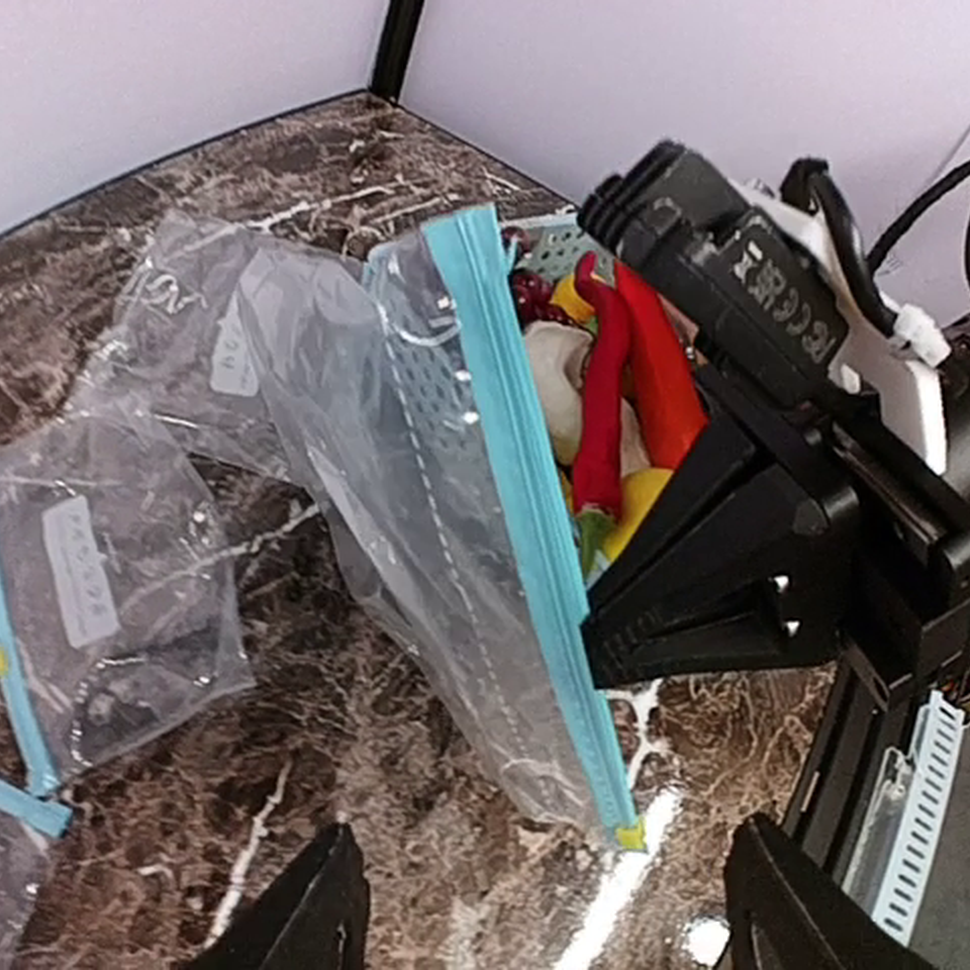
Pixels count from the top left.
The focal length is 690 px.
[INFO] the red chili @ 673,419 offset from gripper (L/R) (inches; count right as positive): +3.0
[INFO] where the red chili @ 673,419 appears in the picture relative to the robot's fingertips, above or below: above
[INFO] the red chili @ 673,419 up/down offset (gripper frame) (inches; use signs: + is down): +1.4
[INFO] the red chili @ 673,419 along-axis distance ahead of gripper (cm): 31.0
